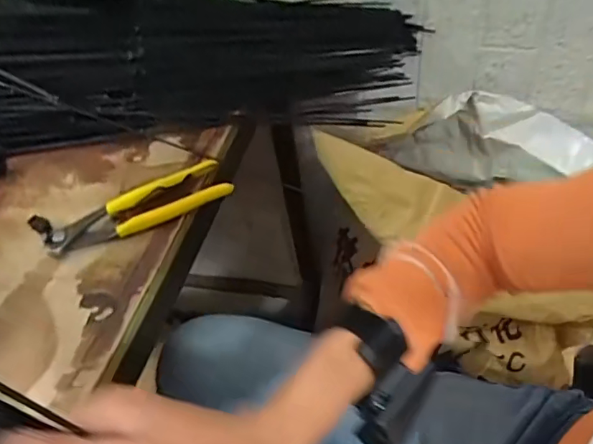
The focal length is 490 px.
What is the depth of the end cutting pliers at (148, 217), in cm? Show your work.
Opposite edges: (43, 245), (231, 183)
True size across the line of sight ≈ 18.0 cm
Size in pixels = √((231 - 43)² + (245 - 183)²) = 198 px
Depth = focal length · true size / size in pixels = 490 · 18.0 / 198 = 44.5 cm
